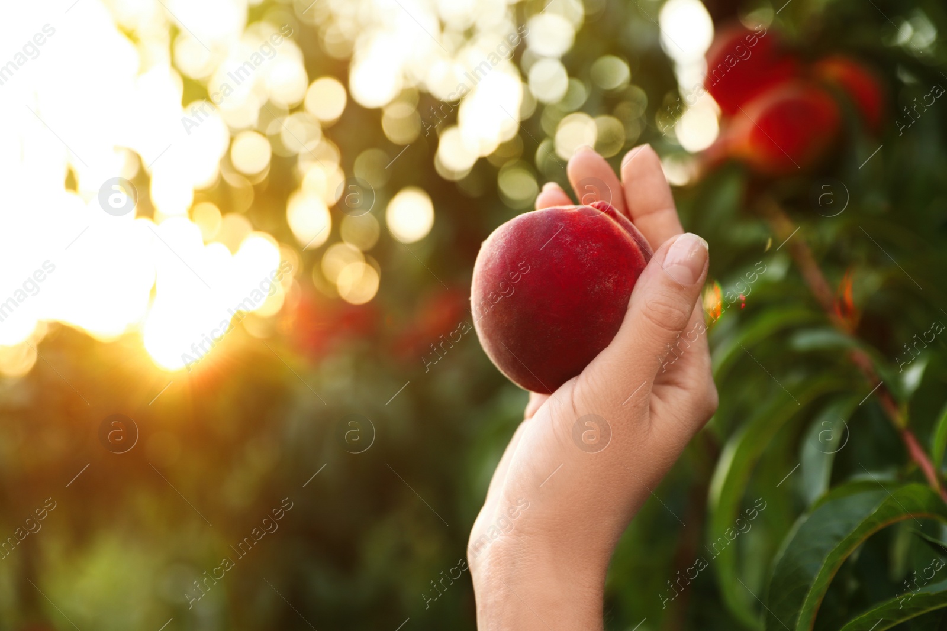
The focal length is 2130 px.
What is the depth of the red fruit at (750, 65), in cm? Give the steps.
Edges: (704, 87), (777, 42)
Actual size ≈ 3.5 cm
Size in the image = √((777 − 704)² + (87 − 42)²) = 86 px
Distance = focal length × actual size / size in the image = 2130 × 3.5 / 86 = 86.7 cm
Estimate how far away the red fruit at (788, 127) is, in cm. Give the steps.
Edges: (747, 163), (822, 90)
Actual size ≈ 4.1 cm
Size in the image = √((822 − 747)² + (163 − 90)²) = 105 px
Distance = focal length × actual size / size in the image = 2130 × 4.1 / 105 = 83.2 cm
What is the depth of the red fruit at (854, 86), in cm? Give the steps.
Edges: (816, 62), (881, 122)
Actual size ≈ 3.5 cm
Size in the image = √((881 − 816)² + (122 − 62)²) = 88 px
Distance = focal length × actual size / size in the image = 2130 × 3.5 / 88 = 84.7 cm
